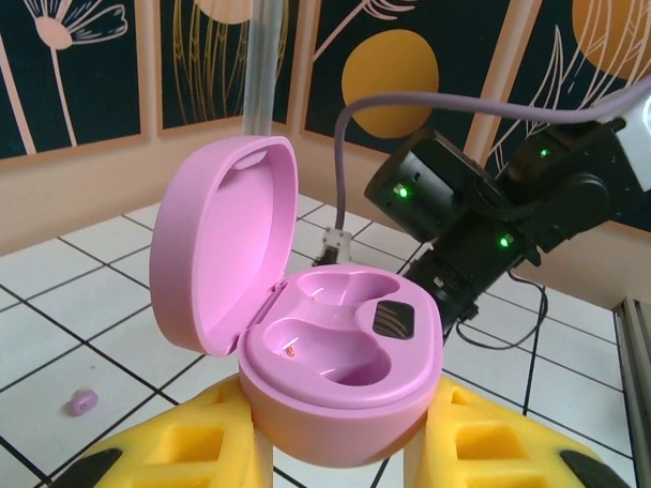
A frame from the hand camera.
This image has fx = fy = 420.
Looking at the open pink case located at 339,361 and the spot at pixel 377,245, the camera sits closer to the open pink case located at 339,361.
Of the two, the spot at pixel 393,124 and the spot at pixel 175,35, the one nearest the camera is the spot at pixel 175,35.
Seen from the camera, the spot at pixel 580,351 lies at a depth of 528 mm.
